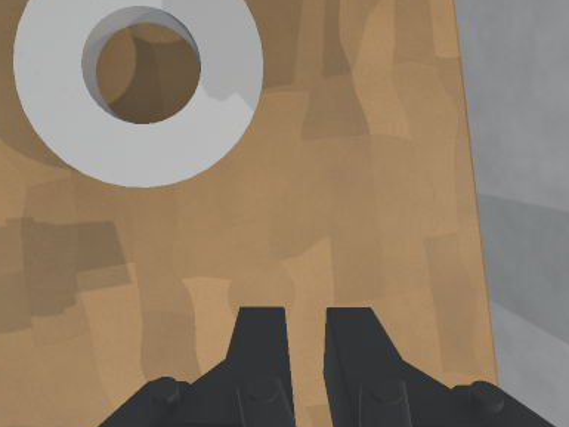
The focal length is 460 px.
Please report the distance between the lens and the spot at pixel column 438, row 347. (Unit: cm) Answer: ~17.3 centimetres
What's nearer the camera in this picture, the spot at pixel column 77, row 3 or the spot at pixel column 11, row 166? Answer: the spot at pixel column 77, row 3
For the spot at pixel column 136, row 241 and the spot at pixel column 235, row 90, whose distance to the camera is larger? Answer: the spot at pixel column 136, row 241
